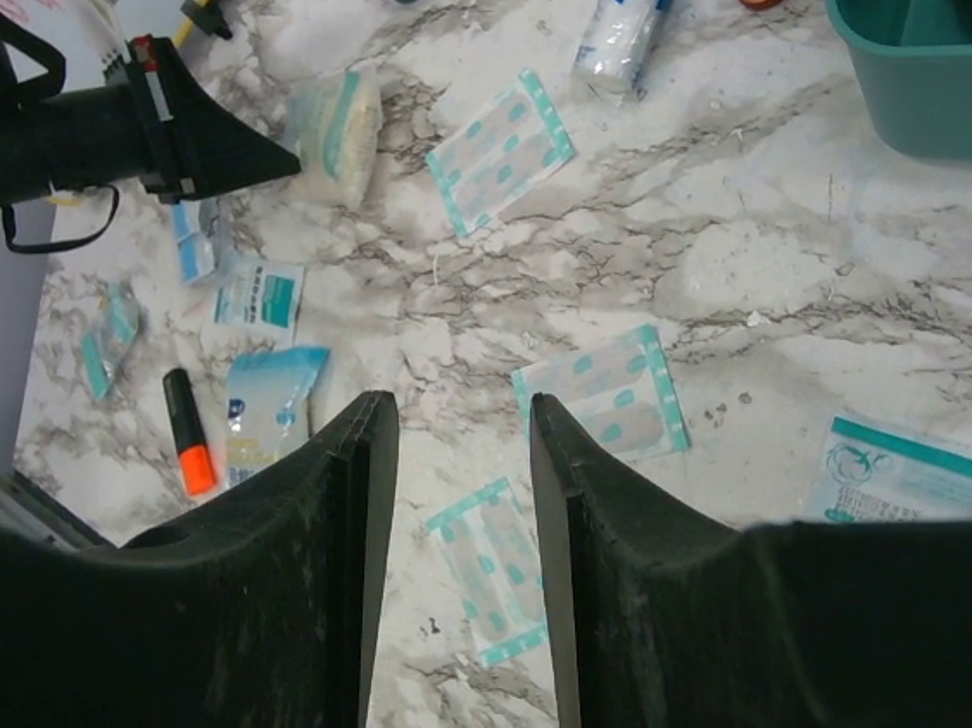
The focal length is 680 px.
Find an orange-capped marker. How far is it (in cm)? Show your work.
Pixel: (195, 464)
Edges: (170, 372), (203, 492)
Size in pixels = sqrt((203 - 170)**2 + (492 - 372)**2) = 124 px
True size ~ 10.4 cm
Distance = focal length * true size / size in pixels = 680 * 10.4 / 124 = 57.0 cm
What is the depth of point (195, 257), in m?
0.554
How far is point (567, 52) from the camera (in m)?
0.386
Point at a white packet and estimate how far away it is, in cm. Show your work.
Pixel: (334, 114)
Edges: (324, 202), (340, 74)
Size in pixels = sqrt((340 - 324)**2 + (202 - 74)**2) = 129 px
True size ~ 8.8 cm
Distance = focal length * true size / size in pixels = 680 * 8.8 / 129 = 46.4 cm
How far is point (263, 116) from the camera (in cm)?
53.6
